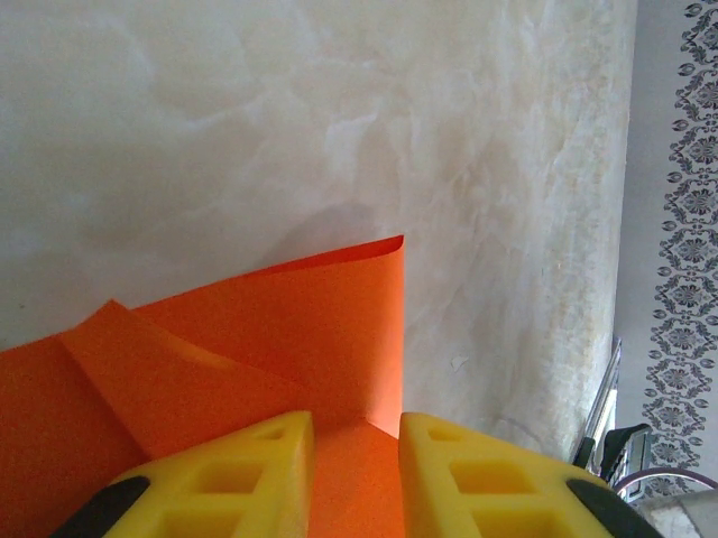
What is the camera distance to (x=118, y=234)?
66 mm

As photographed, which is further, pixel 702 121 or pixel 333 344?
pixel 702 121

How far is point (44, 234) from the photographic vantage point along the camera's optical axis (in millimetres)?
59

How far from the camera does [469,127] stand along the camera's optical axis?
159 mm

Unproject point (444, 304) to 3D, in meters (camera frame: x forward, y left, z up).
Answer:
(0.158, -0.033, -0.011)

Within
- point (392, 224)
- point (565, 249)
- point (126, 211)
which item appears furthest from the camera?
point (565, 249)

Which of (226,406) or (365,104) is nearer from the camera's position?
(226,406)

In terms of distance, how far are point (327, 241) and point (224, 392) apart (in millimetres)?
42

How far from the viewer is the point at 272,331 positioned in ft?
0.284

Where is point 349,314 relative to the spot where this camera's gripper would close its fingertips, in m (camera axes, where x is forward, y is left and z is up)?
(0.007, 0.001, 0.025)

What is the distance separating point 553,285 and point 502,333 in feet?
0.311

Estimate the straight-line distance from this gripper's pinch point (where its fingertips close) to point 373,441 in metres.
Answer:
0.016

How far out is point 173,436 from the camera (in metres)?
0.072

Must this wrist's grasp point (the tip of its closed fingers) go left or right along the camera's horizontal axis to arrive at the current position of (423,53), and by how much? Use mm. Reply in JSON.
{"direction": "right", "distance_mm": 20}

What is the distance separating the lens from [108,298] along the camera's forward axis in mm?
66

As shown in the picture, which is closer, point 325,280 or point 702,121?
point 325,280

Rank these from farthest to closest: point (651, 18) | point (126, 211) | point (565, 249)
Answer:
point (651, 18)
point (565, 249)
point (126, 211)

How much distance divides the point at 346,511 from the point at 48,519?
0.211 ft

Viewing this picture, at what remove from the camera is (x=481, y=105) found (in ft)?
0.543

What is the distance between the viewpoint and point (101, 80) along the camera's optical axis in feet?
0.204

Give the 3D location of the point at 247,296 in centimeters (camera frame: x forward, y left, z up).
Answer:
(8.3, 1.9, -0.4)

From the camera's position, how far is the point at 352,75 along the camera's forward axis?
0.345ft

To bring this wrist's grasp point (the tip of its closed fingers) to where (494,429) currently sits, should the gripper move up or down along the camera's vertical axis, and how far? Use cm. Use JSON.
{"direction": "down", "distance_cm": 4.4}

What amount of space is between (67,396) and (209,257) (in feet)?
0.100

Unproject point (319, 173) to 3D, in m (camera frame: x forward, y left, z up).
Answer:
(0.100, 0.007, 0.022)

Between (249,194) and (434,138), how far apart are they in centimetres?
7.7

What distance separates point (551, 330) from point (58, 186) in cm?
29.1
